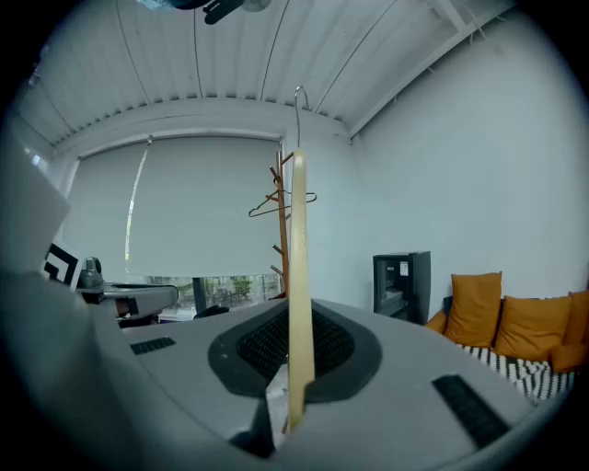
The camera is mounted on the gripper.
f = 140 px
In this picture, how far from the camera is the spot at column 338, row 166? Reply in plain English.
The spot at column 338, row 166 appears at a camera distance of 1591 millimetres.
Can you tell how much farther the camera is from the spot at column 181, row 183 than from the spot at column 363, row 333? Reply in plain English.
The depth gap between the spot at column 363, row 333 and the farther spot at column 181, row 183 is 1128 millimetres.
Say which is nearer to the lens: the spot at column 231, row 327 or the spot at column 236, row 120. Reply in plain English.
In this photo, of the spot at column 231, row 327 and the spot at column 236, row 120, the one closer to the camera is the spot at column 231, row 327.
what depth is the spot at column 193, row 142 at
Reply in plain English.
Along the camera's viewing axis, the spot at column 193, row 142 is 1262 millimetres out.
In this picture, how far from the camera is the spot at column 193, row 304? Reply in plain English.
From the lens, the spot at column 193, row 304 is about 1191 millimetres away.
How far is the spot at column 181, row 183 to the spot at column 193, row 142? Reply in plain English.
distance from the spot at column 181, row 183 to the spot at column 193, row 142 is roughly 566 millimetres
